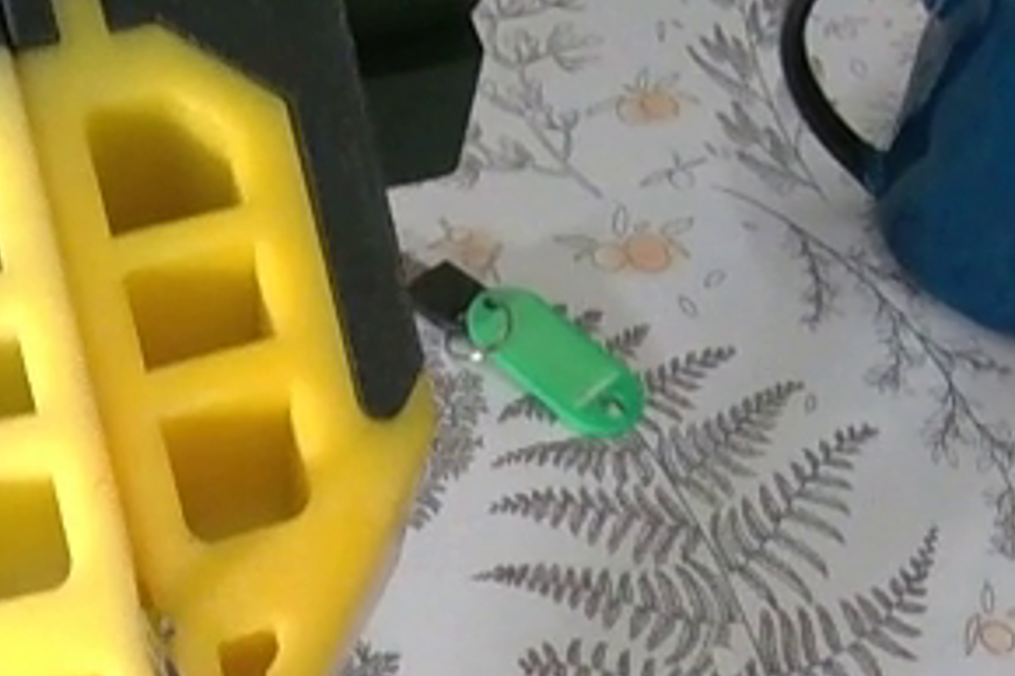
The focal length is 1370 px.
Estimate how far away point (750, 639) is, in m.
0.29
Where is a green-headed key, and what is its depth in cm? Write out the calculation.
Pixel: (547, 352)
Endpoints: (431, 266), (639, 426)
Size in pixels = sqrt((639 - 431)^2 + (426 - 266)^2) = 262 px
Actual size: about 6.5 cm
Depth = focal length * actual size / size in pixels = 1370 * 6.5 / 262 = 34.0 cm
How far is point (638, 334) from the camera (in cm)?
33.3
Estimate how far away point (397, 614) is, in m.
0.29
